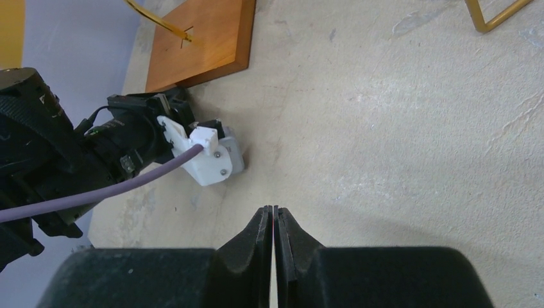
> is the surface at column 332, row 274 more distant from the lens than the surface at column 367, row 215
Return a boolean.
False
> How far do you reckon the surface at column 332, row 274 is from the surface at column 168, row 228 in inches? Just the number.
14.4
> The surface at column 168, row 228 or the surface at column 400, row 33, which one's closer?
surface at column 400, row 33
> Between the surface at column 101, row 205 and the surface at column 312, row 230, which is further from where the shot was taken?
surface at column 101, row 205
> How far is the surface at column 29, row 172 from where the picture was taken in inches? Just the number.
8.0
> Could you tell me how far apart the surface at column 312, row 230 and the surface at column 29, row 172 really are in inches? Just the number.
8.5
